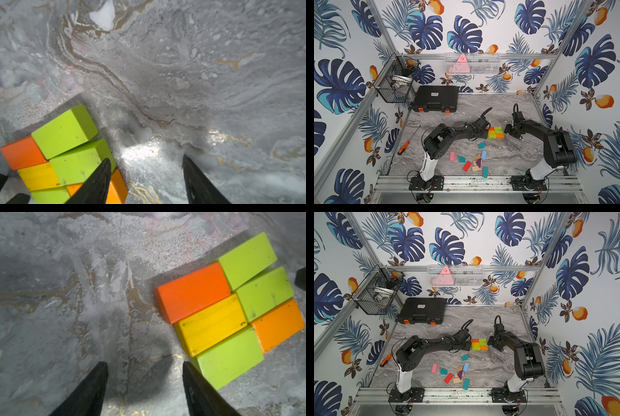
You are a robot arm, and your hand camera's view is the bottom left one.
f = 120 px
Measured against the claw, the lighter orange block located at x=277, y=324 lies right.
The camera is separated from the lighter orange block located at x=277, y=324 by 11.1 cm.
